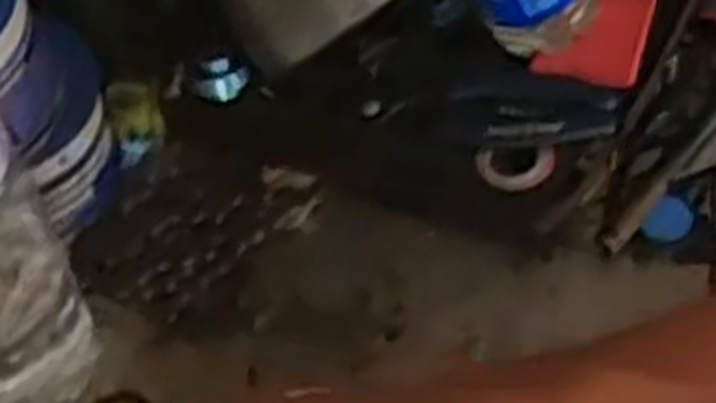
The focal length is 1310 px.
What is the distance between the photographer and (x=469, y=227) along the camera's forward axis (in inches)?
28.05

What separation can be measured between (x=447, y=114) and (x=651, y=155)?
0.12 meters

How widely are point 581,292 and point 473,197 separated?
75 millimetres

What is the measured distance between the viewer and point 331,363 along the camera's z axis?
0.69 metres

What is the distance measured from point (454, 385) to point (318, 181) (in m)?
0.33

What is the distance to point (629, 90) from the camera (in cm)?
68.4

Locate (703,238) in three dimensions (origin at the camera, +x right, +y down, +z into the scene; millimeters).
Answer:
(187, 20, 712)

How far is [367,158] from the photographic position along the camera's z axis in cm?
72.3

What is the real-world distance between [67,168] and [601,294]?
289 millimetres

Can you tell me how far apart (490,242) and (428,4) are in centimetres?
14.5

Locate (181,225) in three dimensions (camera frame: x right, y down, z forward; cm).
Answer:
(-9.7, 1.3, 72.6)

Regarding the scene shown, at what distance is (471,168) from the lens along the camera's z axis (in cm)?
68.6

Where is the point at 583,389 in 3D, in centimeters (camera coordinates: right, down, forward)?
(7.1, 5.9, 41.8)

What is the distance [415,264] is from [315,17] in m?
0.15

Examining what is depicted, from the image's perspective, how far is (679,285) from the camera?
0.70 metres

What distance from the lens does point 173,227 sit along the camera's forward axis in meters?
0.73

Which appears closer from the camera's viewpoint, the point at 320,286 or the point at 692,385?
the point at 692,385

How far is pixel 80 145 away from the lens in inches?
27.33

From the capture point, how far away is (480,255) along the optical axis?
715mm

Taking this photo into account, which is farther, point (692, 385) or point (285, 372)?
point (285, 372)
